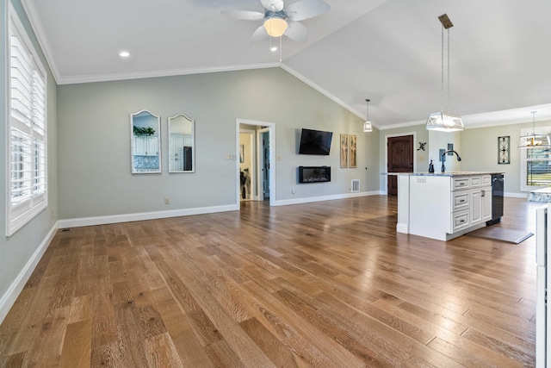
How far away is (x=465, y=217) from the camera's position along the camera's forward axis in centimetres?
377

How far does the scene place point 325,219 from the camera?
16.6 ft

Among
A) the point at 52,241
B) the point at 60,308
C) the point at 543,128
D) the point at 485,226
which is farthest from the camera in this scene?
the point at 543,128

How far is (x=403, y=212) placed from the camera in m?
4.01

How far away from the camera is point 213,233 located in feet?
13.1

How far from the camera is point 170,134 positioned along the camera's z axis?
5.34 metres

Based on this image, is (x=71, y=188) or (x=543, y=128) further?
(x=543, y=128)

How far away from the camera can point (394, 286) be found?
2.17m

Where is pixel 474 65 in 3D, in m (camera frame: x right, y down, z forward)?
(3.79, -2.24, 5.18)

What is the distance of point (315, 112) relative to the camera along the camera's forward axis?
25.0 ft

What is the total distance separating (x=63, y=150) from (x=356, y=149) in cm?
750

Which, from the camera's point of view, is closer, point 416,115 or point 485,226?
point 485,226

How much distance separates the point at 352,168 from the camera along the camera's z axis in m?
8.67

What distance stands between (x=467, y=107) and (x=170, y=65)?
6980 mm

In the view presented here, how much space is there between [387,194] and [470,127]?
11.1ft

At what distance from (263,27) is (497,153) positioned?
8694 millimetres

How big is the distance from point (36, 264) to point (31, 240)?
0.26 m

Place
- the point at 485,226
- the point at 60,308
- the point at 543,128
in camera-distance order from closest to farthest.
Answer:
the point at 60,308 → the point at 485,226 → the point at 543,128

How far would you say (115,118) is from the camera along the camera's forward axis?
15.9 feet

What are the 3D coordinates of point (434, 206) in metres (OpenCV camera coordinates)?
(2.14, 0.30, 3.67)

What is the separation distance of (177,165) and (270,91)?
9.59ft

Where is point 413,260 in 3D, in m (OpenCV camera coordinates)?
(1.42, 0.79, 2.79)
